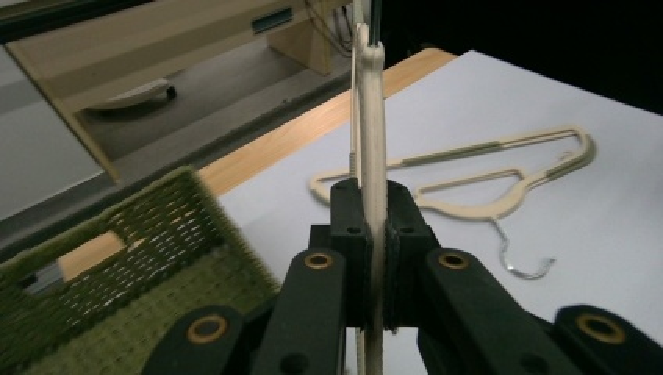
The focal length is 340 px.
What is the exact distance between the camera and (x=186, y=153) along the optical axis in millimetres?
1491

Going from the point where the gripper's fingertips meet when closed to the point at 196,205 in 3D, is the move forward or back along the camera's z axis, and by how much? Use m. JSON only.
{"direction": "forward", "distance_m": 0.252}

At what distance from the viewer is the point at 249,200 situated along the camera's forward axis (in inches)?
18.16

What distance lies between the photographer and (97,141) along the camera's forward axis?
160.2 centimetres

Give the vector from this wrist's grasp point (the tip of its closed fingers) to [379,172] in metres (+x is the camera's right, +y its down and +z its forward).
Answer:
(0.002, -0.011, -0.027)

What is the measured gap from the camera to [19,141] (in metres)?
1.105

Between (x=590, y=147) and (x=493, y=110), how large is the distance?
0.148 metres

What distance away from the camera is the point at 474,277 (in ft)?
0.222

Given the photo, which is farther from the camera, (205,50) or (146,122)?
(146,122)

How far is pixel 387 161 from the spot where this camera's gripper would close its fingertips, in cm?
38.3

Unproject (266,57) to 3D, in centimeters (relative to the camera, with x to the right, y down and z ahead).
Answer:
(-39.9, -79.6, 206.1)

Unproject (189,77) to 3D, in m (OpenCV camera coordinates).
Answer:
(-0.824, -0.640, 1.959)

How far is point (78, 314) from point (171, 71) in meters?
1.232

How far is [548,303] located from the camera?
0.339 meters

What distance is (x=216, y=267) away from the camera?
38.8cm

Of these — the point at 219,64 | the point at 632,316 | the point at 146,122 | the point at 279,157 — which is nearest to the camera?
the point at 632,316

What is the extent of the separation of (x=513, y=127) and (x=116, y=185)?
1.456 m

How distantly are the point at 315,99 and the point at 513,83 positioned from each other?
1.208 m

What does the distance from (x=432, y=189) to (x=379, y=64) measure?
0.389 metres

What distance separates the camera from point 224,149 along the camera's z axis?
58.94 inches

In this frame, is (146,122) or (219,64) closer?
(146,122)

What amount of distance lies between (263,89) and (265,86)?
0.088 feet

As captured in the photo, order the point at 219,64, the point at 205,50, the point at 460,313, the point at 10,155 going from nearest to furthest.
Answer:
the point at 460,313 → the point at 10,155 → the point at 205,50 → the point at 219,64

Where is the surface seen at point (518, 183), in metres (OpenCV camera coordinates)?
(0.244, -0.005, 0.443)

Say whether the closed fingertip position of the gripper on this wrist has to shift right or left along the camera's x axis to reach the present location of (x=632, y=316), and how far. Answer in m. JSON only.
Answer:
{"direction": "right", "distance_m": 0.280}

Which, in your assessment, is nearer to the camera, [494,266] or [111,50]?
[494,266]

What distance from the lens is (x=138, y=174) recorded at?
4.671ft
